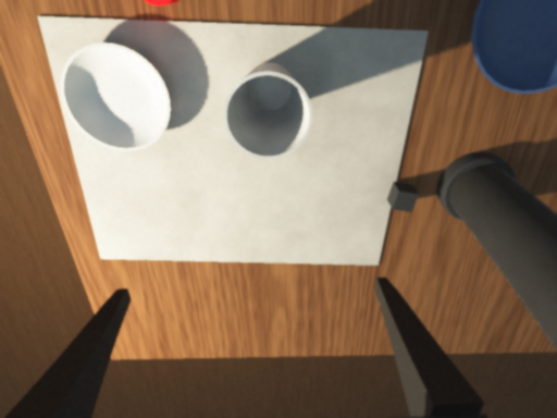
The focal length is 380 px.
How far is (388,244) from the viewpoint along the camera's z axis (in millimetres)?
541

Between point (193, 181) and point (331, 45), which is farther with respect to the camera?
point (193, 181)

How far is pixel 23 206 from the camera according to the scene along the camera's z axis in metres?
1.573

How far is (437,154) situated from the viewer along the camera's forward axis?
1.542 ft

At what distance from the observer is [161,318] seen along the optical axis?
2.017 ft

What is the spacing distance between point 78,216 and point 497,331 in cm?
68.3

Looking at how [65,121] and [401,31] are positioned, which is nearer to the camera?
[401,31]

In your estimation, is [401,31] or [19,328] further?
[19,328]

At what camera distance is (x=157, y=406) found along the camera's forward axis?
7.533ft

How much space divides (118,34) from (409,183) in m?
0.384

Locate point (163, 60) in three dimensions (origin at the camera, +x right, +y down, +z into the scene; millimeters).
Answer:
(-125, -162, 410)

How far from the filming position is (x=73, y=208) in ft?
1.666

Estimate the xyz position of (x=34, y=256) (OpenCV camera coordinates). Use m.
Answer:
(-1.110, 0.215, 1.707)

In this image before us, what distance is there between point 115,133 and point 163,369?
2001mm

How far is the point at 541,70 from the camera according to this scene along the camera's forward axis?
39.9 centimetres

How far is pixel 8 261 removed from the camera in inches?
67.82

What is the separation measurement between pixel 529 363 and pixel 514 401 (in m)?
0.356
